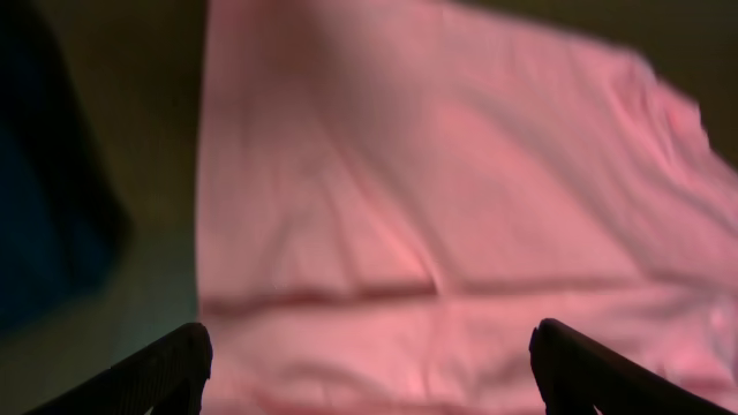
Query: How much more forward travel do the fingers need to be level with the pink cloth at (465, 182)?
Result: 17.2 cm
Query: For alignment with the pink cloth, would you move the gripper left or right?
Result: Right
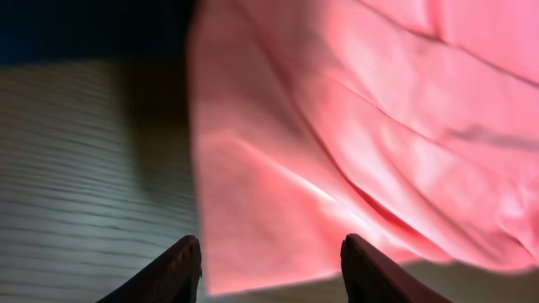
Query: How much more forward travel do the fingers need to be level with the pink cloth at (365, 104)?
Result: 10.5 cm
Query: For alignment with the pink cloth, would you move the gripper left or right?
Result: Right
